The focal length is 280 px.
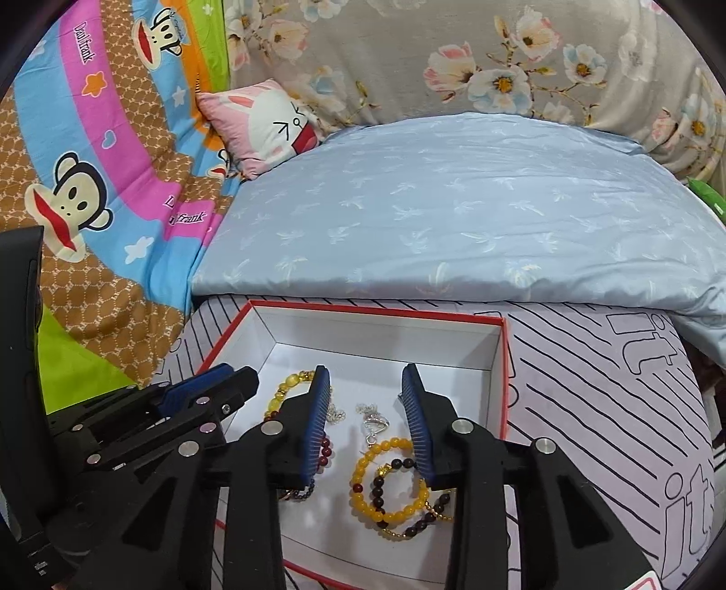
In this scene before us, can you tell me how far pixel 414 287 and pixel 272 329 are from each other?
0.497ft

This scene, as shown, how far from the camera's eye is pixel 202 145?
0.591m

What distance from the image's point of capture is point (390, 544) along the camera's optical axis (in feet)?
0.451

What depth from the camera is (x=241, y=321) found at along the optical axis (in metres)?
0.249

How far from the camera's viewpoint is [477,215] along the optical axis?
337 millimetres

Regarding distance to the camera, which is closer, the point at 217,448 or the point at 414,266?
the point at 217,448

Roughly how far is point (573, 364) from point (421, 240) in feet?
0.699

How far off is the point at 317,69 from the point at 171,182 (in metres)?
0.638

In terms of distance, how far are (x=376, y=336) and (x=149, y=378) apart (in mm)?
375

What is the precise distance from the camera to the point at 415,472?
6.83 inches

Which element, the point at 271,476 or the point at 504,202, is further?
the point at 504,202

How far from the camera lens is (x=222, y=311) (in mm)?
359

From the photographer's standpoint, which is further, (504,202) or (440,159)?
(440,159)

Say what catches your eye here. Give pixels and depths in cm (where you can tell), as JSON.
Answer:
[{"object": "red-rimmed white box", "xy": [504, 363], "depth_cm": 15.7}, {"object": "striped sheet", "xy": [613, 409]}, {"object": "silver pendant chain", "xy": [375, 425]}]

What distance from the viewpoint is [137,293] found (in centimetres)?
34.2

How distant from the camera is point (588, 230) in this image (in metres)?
0.276

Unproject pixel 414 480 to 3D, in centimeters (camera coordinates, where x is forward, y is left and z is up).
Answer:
(16.9, -3.5, -12.4)

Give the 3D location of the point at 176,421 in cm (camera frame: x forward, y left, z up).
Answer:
(8.2, 7.1, -4.4)
